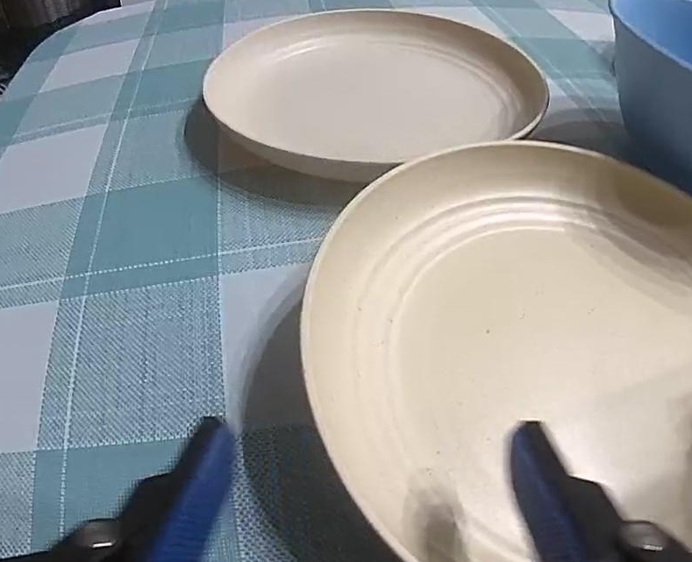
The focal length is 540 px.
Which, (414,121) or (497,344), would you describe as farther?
(414,121)

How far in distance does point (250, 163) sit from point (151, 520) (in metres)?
0.270

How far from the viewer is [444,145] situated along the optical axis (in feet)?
1.090

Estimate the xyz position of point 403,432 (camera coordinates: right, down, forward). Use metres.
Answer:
(0.020, 0.055, 0.188)

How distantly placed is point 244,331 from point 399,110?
202 mm

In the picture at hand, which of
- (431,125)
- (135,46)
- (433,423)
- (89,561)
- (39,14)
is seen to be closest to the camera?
(89,561)

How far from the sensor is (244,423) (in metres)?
0.206

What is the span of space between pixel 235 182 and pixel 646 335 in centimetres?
23.9

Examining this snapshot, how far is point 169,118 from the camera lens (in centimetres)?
36.5

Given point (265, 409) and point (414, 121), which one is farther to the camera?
point (414, 121)

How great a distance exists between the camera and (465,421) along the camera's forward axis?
195 millimetres

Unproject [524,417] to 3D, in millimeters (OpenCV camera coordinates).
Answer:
(69, 53, 196)

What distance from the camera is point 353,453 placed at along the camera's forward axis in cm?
16.6

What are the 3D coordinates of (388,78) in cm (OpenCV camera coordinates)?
(3.1, -15.3, 38.4)

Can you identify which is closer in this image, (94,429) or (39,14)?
(94,429)

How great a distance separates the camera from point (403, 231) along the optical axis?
0.769ft

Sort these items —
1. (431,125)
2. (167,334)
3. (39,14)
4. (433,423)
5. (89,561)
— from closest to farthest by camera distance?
(89,561), (433,423), (167,334), (431,125), (39,14)

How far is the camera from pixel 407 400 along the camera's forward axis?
19.8cm

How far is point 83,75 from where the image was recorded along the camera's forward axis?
0.430 metres

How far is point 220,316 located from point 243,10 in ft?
1.356

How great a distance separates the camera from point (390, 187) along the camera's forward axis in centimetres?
22.8

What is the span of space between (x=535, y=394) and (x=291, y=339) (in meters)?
0.107

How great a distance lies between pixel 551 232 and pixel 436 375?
105 mm
